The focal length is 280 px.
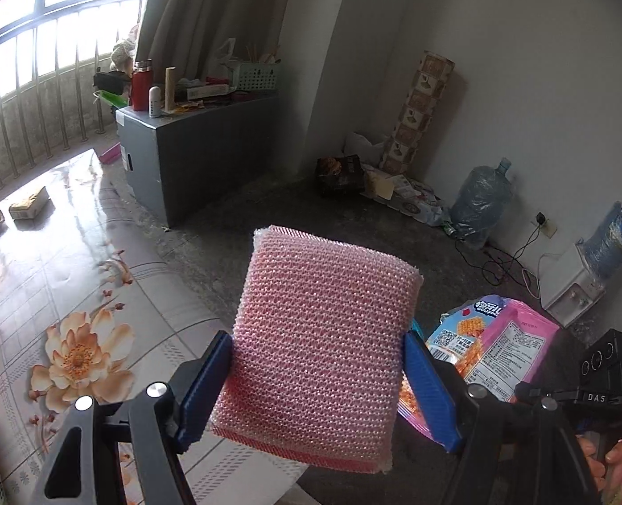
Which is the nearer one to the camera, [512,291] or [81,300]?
[81,300]

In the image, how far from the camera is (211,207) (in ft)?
3.38

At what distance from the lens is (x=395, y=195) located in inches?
49.05

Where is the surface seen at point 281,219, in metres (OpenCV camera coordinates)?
(-0.115, -0.129, 1.064)

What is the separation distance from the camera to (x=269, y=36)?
944 millimetres

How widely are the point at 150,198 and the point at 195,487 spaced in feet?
3.24

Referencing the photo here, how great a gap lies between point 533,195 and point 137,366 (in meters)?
1.70

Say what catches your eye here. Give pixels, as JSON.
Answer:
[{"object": "table", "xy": [23, 280]}, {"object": "snack bag", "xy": [500, 346]}]

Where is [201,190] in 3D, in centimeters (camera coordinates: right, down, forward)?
(-41.2, -24.0, 96.4)

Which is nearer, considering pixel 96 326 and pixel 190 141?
pixel 96 326

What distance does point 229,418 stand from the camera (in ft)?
0.31

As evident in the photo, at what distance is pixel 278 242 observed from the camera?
12.4cm

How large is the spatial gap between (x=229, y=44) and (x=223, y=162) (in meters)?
0.50

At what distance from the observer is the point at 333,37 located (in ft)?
2.75

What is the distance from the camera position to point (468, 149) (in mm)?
1234

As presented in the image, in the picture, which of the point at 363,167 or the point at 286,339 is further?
the point at 363,167

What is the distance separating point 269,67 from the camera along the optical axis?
2.989ft

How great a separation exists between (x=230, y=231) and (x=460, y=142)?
124.9 cm
